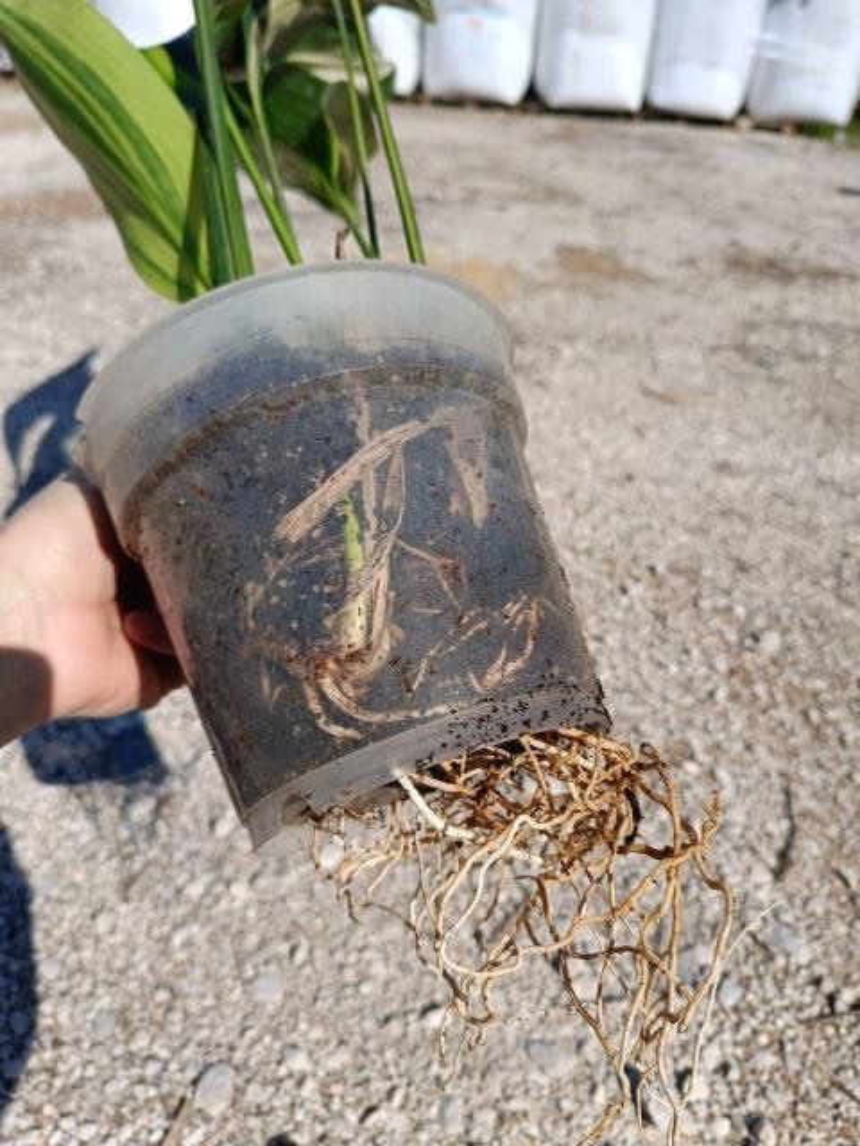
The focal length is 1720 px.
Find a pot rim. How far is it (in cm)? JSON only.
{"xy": [260, 285], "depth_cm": 63.9}
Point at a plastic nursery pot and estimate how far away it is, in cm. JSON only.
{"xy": [339, 532], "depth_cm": 61.5}
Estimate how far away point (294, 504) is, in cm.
61.8
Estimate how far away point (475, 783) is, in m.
0.664
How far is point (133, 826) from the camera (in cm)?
92.2
